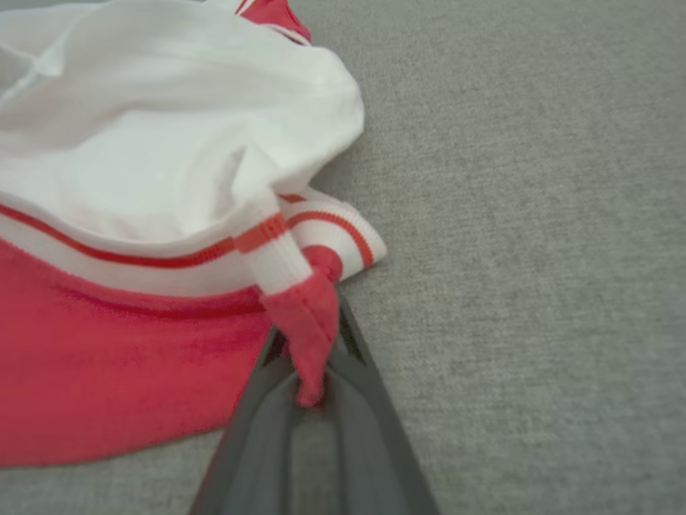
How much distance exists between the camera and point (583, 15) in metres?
0.190

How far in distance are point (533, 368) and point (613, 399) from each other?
0.016 metres

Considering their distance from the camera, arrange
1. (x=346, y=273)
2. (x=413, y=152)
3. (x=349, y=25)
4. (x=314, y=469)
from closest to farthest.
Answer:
(x=314, y=469) → (x=346, y=273) → (x=413, y=152) → (x=349, y=25)

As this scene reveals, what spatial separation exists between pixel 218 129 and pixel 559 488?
11.4 cm

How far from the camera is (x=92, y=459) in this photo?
0.087 meters

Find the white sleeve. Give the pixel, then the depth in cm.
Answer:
(141, 123), 11.3 cm

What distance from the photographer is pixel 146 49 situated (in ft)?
0.365

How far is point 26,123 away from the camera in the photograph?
108 millimetres

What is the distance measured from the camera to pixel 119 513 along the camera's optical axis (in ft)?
0.265

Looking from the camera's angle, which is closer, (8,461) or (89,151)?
(8,461)

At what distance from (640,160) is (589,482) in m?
0.095

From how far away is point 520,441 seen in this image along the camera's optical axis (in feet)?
0.281

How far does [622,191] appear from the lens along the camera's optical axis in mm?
122

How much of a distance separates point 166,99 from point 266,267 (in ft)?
0.241

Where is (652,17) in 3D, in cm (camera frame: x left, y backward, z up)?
(-13.1, -18.5, 10.2)

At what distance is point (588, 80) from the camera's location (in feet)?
0.513

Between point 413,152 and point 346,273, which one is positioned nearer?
point 346,273

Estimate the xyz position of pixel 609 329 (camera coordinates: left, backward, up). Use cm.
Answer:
(-6.0, -9.8, -1.6)
